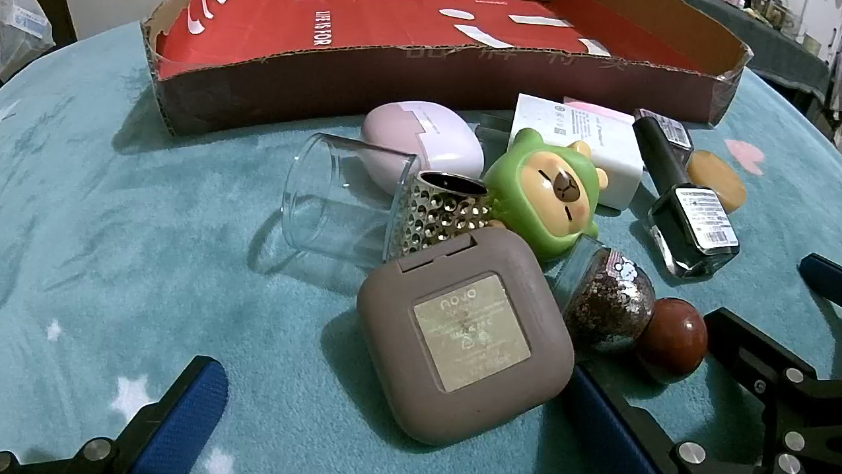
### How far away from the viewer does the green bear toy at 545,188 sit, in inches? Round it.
5 inches

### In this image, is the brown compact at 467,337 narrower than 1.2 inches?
no

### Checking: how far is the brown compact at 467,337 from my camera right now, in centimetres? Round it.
9 centimetres

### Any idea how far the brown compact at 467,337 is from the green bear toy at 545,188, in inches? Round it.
2 inches

